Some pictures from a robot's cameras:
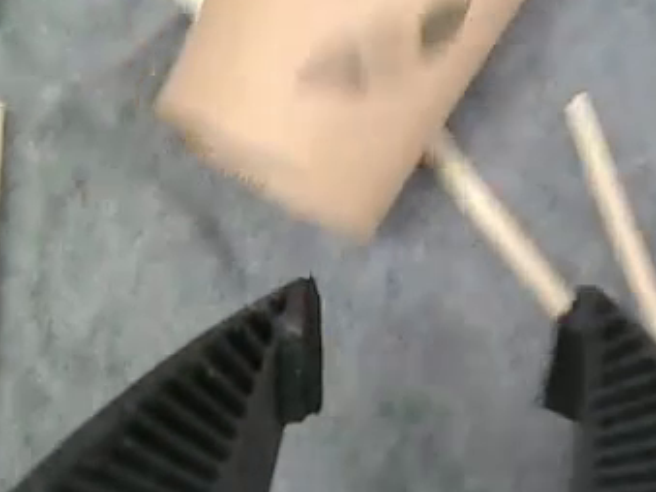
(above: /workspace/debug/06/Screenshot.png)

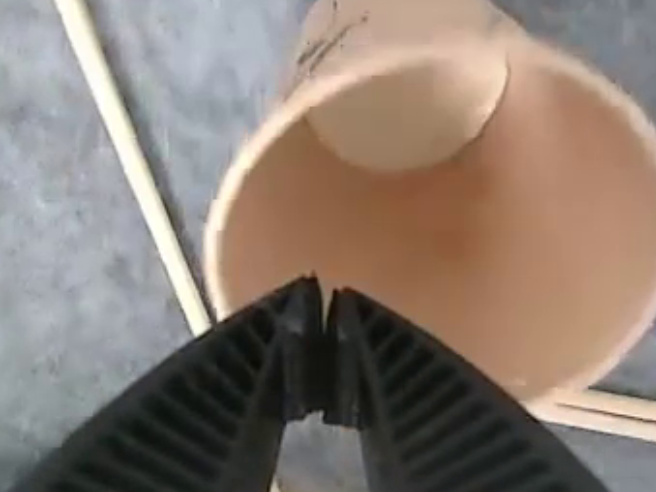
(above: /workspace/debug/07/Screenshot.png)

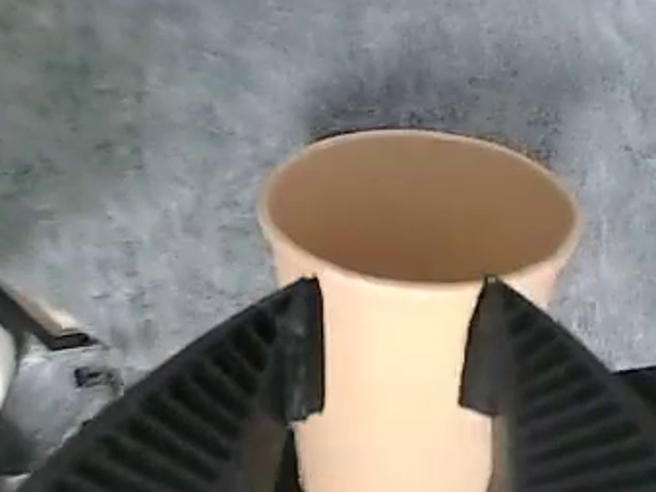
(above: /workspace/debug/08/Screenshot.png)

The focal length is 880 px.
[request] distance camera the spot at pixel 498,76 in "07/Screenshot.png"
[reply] 21.6 centimetres
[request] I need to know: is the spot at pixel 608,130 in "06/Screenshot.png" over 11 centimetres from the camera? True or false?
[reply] true
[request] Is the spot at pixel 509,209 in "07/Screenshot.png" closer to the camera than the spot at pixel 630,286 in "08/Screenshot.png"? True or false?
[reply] true
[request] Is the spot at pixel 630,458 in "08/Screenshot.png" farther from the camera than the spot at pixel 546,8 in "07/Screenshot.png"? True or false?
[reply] false
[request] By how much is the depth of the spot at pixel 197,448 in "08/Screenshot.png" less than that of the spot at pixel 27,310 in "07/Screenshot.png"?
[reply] 16.1 centimetres
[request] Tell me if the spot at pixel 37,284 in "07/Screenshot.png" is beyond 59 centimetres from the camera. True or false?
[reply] false
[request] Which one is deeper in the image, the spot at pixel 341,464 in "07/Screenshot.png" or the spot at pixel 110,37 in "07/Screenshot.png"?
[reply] the spot at pixel 341,464 in "07/Screenshot.png"
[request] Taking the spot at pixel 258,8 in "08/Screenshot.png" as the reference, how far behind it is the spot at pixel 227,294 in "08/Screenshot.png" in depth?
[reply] 3.6 centimetres
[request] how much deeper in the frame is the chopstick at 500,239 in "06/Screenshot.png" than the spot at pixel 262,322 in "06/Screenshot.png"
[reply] 12.0 centimetres
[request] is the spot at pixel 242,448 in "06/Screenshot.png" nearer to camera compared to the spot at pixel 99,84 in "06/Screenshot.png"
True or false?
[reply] true
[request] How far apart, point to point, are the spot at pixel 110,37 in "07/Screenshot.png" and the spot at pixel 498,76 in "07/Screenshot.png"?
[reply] 9.8 centimetres
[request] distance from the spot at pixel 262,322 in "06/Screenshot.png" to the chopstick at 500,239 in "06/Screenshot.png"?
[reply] 13.3 centimetres
